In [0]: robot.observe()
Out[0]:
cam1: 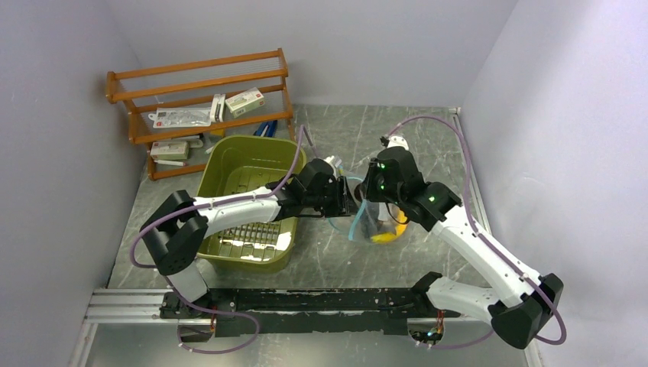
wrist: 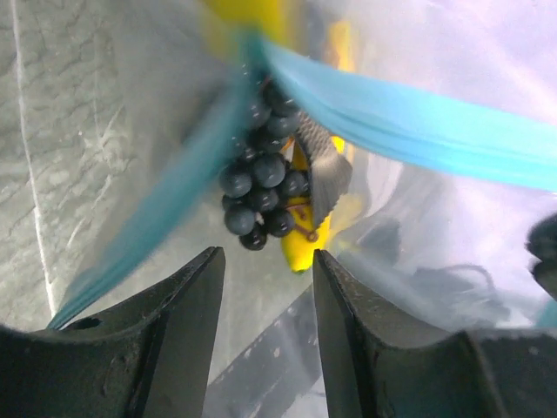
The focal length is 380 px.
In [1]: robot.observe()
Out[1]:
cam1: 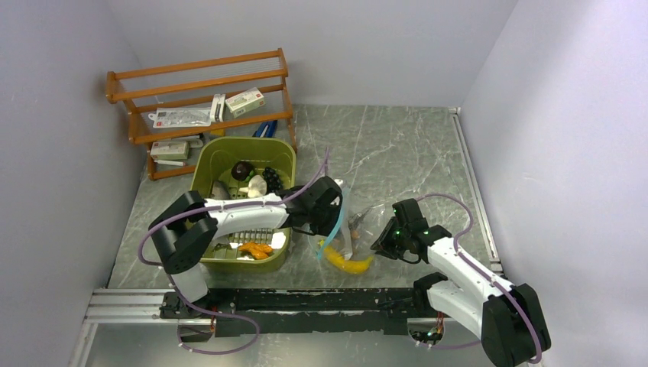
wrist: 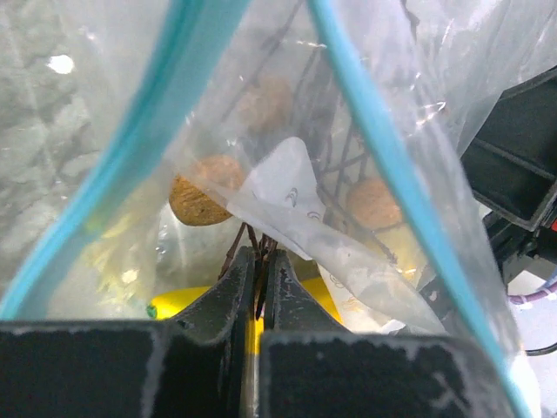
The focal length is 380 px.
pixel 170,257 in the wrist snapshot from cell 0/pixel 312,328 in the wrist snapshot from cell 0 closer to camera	pixel 170,257 in the wrist snapshot from cell 0
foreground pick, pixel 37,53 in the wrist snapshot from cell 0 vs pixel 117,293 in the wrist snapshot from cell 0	pixel 37,53 in the wrist snapshot from cell 0
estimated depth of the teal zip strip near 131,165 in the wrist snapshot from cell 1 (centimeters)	16.2
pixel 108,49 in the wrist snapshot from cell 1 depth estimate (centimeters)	14.2
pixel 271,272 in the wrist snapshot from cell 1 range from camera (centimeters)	11.3
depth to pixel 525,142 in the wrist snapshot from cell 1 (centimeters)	16.2
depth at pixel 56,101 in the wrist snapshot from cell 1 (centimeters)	14.1
